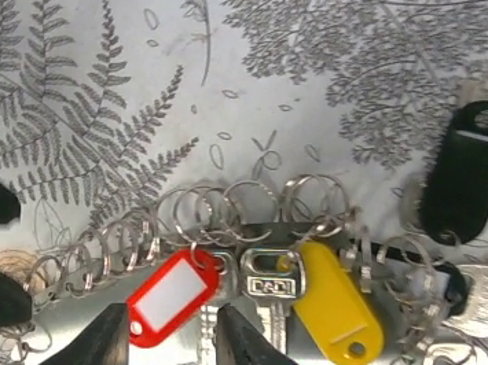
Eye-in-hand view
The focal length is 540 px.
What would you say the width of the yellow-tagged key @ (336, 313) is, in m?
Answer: about 0.022 m
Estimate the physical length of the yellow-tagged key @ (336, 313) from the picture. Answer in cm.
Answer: about 4.2 cm
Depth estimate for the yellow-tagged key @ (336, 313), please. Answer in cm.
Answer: about 18.7 cm
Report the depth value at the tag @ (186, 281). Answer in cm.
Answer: about 20.6 cm
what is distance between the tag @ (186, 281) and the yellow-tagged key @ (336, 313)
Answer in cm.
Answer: about 5.6 cm
